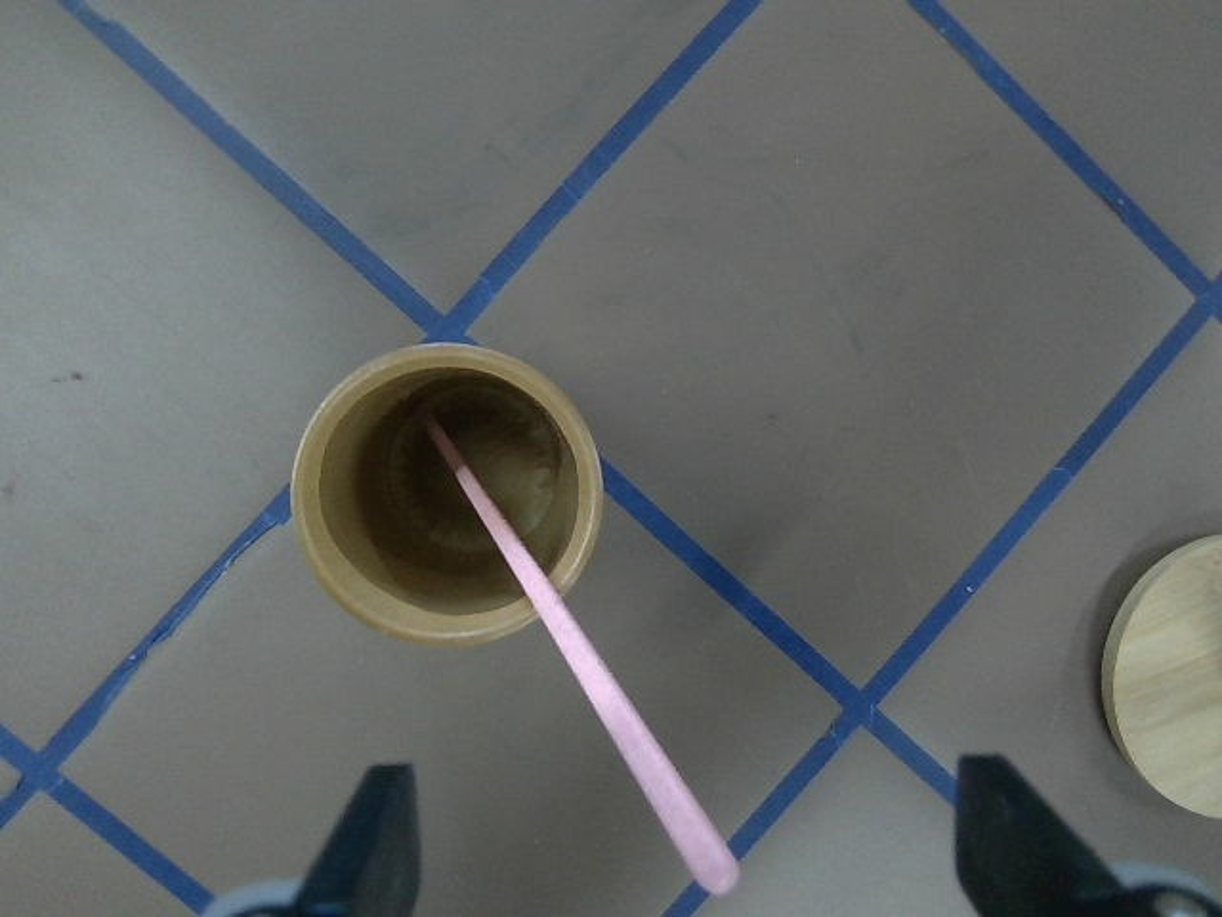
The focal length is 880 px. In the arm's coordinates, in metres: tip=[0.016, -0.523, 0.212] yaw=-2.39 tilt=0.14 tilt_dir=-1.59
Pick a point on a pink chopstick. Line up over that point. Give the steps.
Pink chopstick: at (575, 640)
Where the gripper would land: (665, 748)
Offset right in the picture ≈ -0.017 m
Offset up in the picture ≈ 0.016 m
Picture right, in the arm's axes = (cos(yaw), sin(yaw)) = (cos(-2.39), sin(-2.39)) = (-0.731, -0.683)
Picture up, in the arm's axes = (-sin(yaw), cos(yaw)) = (0.683, -0.731)
Move = offset right × picture right + offset up × picture up = -0.017 × (-0.731, -0.683) + 0.016 × (0.683, -0.731) = (0.023, 0.000) m
New position = tip + move = (0.016, -0.523) + (0.023, 0.000) = (0.039, -0.523) m
Distance to move = √(0.023² + 0.000²) = 0.023 m
Lined up to begin with (within 0.02 m)? 0.023 ≥ 0.02, so no
